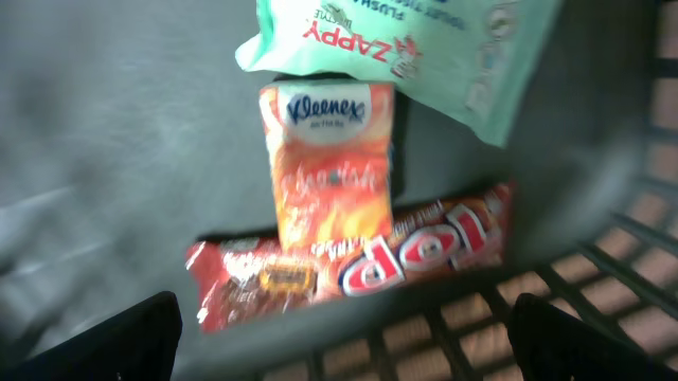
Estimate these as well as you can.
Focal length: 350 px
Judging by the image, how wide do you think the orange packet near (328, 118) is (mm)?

around 50 mm

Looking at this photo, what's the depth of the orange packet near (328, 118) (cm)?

around 13.4 cm

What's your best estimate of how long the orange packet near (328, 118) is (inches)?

around 2.8 in

